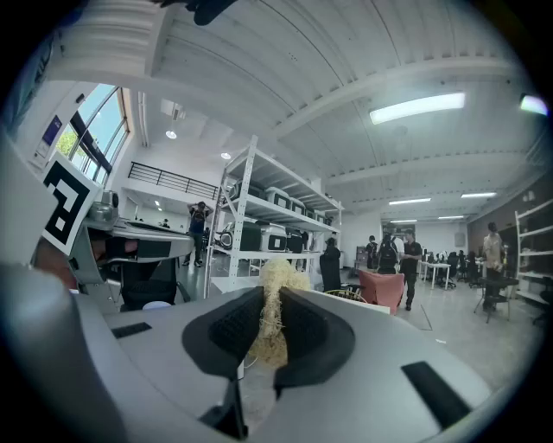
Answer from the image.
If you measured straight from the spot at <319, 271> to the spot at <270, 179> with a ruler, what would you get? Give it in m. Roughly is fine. 2.0 meters.
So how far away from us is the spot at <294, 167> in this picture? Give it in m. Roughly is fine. 2.6 meters.
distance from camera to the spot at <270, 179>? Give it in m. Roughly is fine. 1.5 meters.
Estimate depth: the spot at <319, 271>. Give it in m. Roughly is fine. 2.4 meters.
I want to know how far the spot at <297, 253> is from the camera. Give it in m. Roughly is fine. 1.5 meters.
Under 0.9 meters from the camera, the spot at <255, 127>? No.
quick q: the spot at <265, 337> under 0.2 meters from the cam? Yes.
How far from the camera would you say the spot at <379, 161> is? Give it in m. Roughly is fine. 2.1 meters.
